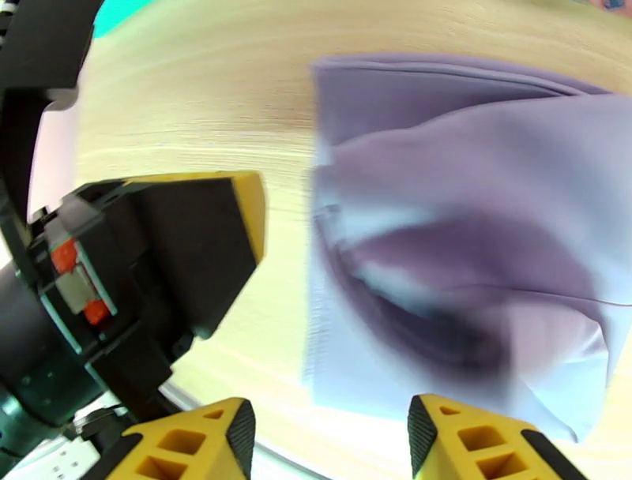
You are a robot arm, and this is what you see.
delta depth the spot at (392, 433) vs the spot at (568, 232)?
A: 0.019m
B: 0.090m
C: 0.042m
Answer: B
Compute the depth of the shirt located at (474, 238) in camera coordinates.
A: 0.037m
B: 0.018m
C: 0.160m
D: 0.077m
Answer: C
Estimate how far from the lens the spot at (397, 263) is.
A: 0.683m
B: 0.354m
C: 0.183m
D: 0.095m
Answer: C
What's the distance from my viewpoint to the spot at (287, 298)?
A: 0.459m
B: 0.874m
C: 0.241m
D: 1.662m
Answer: C
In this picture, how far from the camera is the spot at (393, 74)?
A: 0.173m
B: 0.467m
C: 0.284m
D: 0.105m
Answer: A
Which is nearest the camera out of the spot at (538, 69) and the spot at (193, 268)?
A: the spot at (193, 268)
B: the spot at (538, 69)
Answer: A
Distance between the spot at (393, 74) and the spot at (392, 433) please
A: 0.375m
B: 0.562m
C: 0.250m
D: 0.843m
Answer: C
